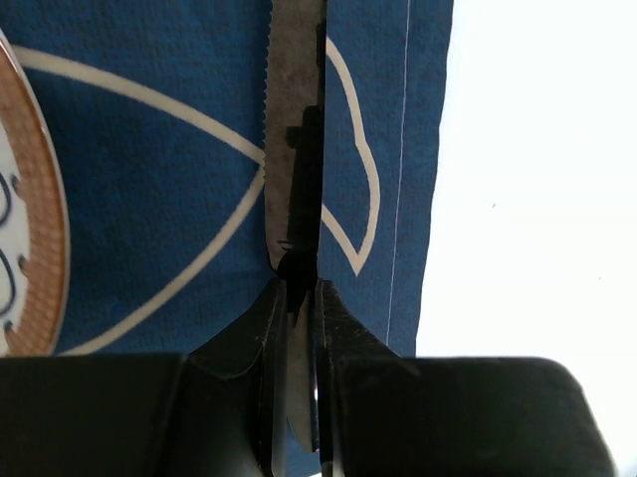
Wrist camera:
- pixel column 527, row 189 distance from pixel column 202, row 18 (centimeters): 16.8
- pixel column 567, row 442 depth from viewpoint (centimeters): 3.0
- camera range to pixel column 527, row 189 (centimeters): 19.9
